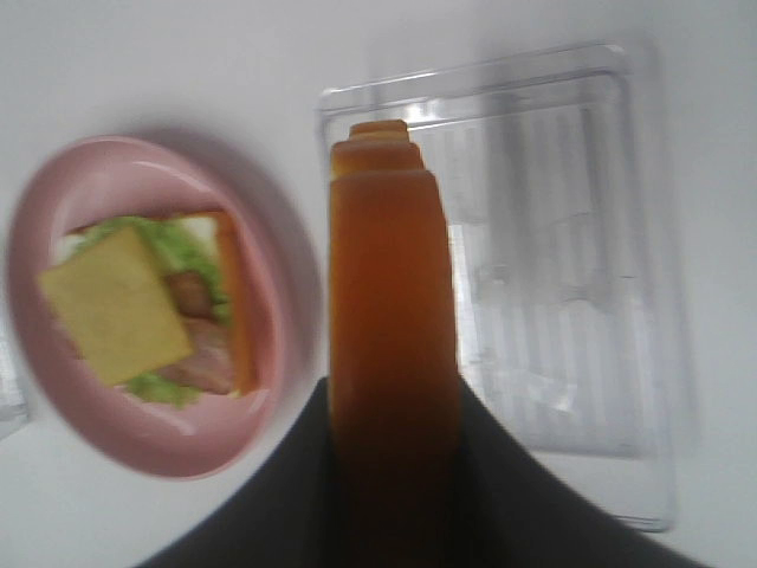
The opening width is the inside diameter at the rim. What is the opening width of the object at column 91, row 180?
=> 19 centimeters.
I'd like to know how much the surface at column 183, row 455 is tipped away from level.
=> 51°.
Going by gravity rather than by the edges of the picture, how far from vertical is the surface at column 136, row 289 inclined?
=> 85°.
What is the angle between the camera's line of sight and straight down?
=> 24°.
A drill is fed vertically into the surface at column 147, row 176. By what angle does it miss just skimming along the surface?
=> 78°.
